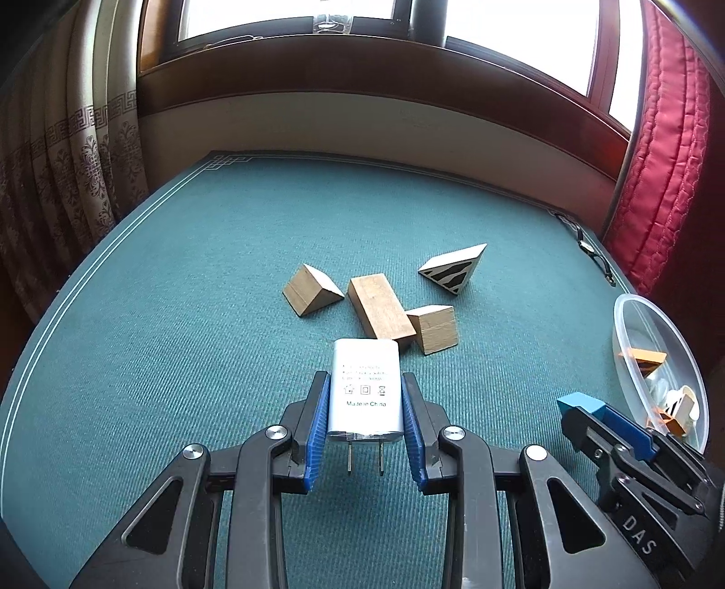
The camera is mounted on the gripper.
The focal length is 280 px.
Depth of the surface at (x=309, y=536) from the viewer? Report lengths in m. Use a full sentence. Seen from the camera, the surface at (x=309, y=536) lies at a depth of 0.10 m.
Along the viewing direction, how far away is the green worktop seen at (x=190, y=281)? Report lengths in m. Use a full sentence. The camera's distance to the green worktop seen at (x=190, y=281) comes out to 0.20 m.
What's the distance from my viewpoint to the wooden blocks seen at (x=382, y=307)? Report lengths in m. Use a full sentence. Relative to the camera, the wooden blocks seen at (x=382, y=307) sit at a depth of 0.19 m.
